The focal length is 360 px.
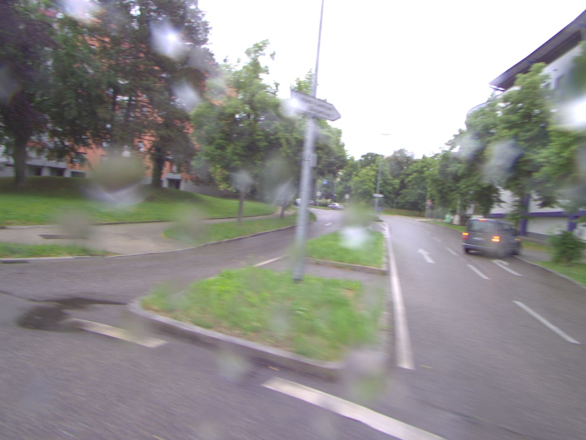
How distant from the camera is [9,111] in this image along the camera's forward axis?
784 inches

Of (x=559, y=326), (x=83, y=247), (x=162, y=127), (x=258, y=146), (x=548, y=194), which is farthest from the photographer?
(x=162, y=127)

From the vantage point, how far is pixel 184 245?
13894 millimetres

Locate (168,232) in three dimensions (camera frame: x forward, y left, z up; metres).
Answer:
(15.40, 5.23, -0.52)

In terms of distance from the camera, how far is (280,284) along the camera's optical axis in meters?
6.63

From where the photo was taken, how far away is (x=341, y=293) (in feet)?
20.1

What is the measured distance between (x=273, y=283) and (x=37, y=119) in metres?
21.1

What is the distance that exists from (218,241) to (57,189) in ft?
64.7

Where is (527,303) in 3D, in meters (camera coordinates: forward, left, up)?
(8.41, -5.58, -1.90)

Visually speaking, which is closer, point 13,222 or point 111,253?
point 111,253

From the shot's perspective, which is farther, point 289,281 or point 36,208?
point 36,208

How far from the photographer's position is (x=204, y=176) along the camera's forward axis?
3418 cm

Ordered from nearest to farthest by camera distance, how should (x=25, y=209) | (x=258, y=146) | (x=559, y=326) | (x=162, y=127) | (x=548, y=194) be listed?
1. (x=559, y=326)
2. (x=25, y=209)
3. (x=258, y=146)
4. (x=548, y=194)
5. (x=162, y=127)

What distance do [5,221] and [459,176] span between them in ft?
114

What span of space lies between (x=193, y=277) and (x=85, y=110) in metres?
22.0

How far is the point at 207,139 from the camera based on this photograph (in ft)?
62.9

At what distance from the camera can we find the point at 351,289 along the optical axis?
6944 millimetres

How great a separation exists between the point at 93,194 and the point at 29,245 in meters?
20.0

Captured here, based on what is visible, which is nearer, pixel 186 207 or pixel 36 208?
pixel 36 208

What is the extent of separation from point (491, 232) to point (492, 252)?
98cm

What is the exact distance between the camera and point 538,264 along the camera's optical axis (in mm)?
15523

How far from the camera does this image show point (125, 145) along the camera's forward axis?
25.3m

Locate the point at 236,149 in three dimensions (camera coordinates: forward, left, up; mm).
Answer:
(18651, 2853, 3455)
